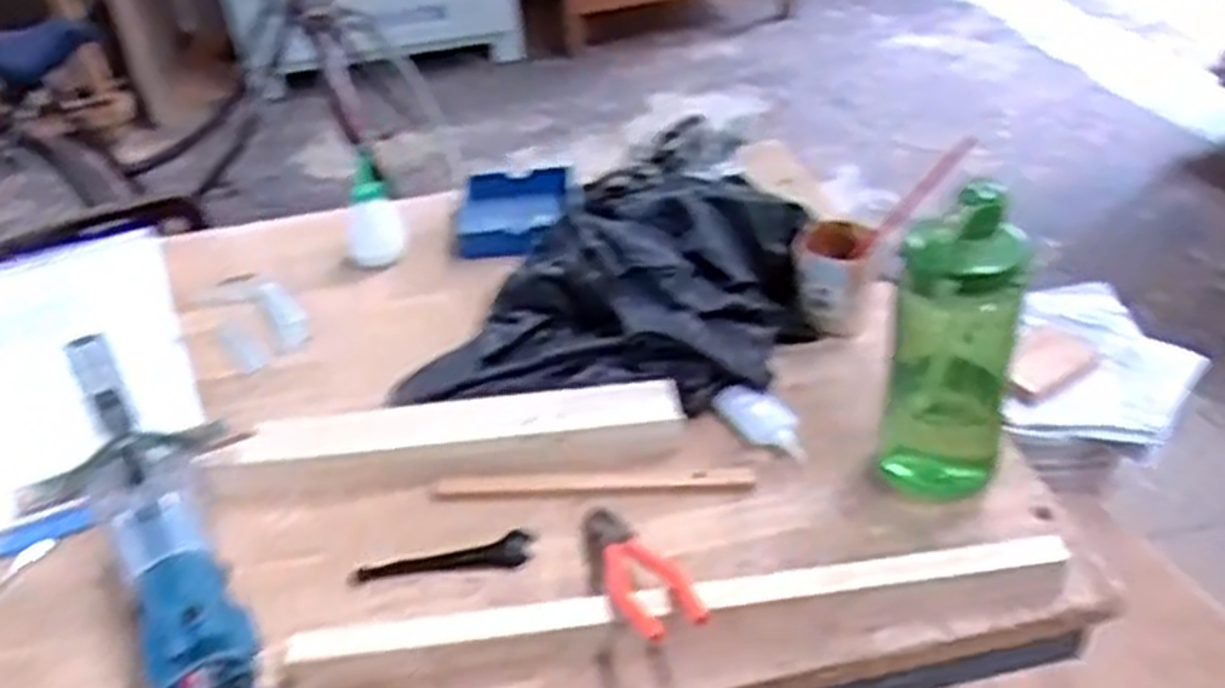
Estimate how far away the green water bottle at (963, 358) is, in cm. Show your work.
Edge pixels: (979, 177), (924, 499)
True size across the line of sight ≈ 26.8 cm
Size in pixels = sqrt((979 - 924)^2 + (499 - 177)^2) = 327 px
Focal length ≈ 1080 px
Depth = focal length * true size / size in pixels = 1080 * 26.8 / 327 = 88.5 cm
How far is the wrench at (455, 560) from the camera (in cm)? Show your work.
Edge pixels: (350, 582), (535, 537)
True size across the line of sight ≈ 16.0 cm
Size in pixels = sqrt((535 - 350)^2 + (582 - 537)^2) = 190 px
Depth = focal length * true size / size in pixels = 1080 * 16.0 / 190 = 90.9 cm
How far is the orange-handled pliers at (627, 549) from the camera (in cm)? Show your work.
Edge pixels: (584, 515), (705, 621)
True size across the line of sight ≈ 12.7 cm
Size in pixels = sqrt((705 - 584)^2 + (621 - 515)^2) = 161 px
Depth = focal length * true size / size in pixels = 1080 * 12.7 / 161 = 85.2 cm
